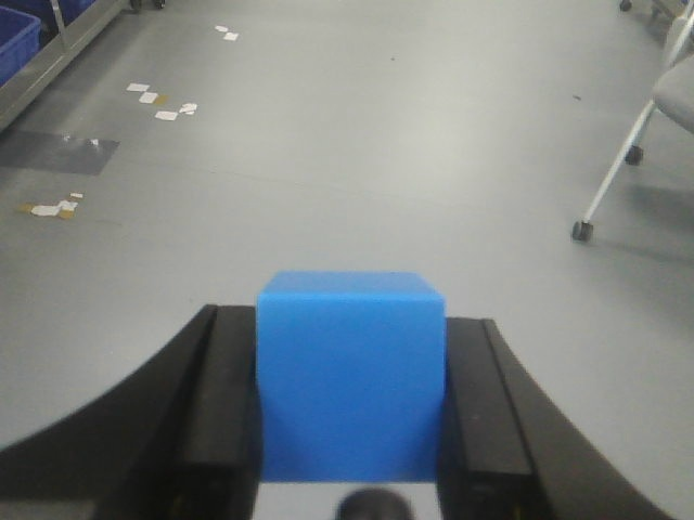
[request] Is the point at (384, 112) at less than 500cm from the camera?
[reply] Yes
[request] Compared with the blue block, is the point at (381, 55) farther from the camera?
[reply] Yes
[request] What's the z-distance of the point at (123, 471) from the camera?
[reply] Approx. 6.9cm
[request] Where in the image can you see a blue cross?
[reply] No blue cross in view
